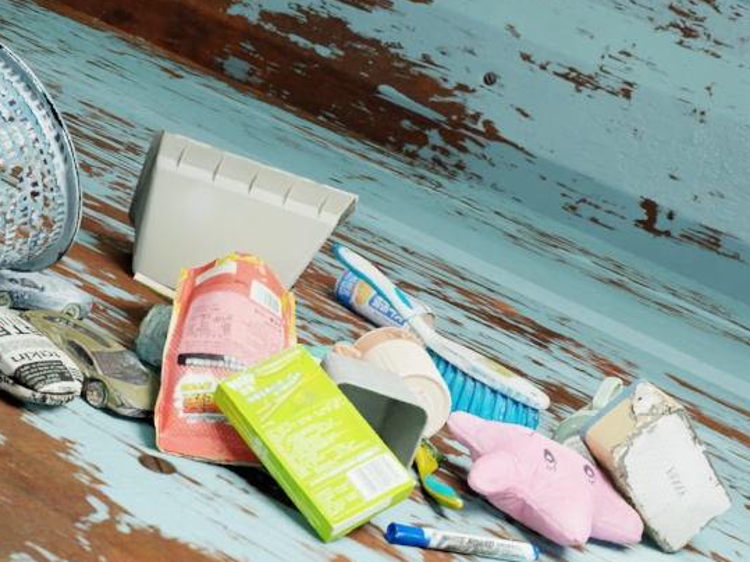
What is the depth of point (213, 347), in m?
1.05
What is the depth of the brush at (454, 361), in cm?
137.3
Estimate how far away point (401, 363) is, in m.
1.22
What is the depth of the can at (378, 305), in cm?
159.6
